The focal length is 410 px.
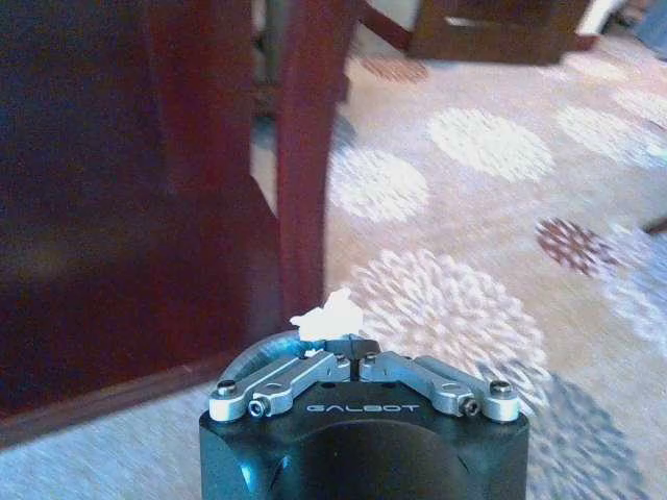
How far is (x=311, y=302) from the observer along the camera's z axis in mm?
657

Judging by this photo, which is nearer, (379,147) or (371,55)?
(379,147)

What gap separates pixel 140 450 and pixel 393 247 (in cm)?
65.0

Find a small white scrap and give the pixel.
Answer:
(330, 314)

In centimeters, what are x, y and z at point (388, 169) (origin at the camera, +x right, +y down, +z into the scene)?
(17.4, -24.7, 120.2)

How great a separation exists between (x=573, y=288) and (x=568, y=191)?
0.44m

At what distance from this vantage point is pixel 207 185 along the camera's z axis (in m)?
0.89

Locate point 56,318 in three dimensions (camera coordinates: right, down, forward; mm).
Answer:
(-434, 104, 645)

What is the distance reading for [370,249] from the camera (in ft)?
3.15

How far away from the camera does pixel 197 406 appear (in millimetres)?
648

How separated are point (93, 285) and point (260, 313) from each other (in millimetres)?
288

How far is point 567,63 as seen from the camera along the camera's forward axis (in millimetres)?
2157

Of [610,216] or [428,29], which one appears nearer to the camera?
[610,216]

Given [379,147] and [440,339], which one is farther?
[379,147]

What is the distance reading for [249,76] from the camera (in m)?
0.77

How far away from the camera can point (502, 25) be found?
185.4 cm

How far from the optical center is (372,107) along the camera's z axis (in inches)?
57.70

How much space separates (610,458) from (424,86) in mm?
1427
